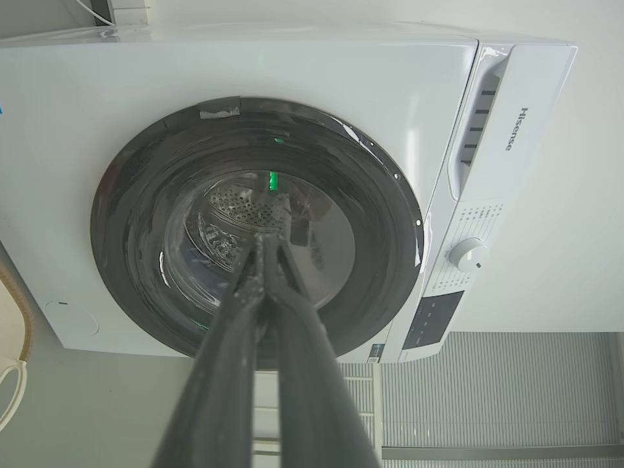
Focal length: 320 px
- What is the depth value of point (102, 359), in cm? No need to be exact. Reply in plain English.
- Point (102, 359) sits 83 cm from the camera.
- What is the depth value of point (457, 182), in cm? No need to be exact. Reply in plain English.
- Point (457, 182) sits 48 cm from the camera.
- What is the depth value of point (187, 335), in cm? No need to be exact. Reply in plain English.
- Point (187, 335) sits 57 cm from the camera.
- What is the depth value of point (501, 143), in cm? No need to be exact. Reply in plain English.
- Point (501, 143) sits 45 cm from the camera.
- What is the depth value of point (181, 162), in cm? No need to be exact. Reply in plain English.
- Point (181, 162) sits 39 cm from the camera.
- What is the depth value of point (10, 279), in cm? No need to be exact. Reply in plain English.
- Point (10, 279) sits 38 cm from the camera.
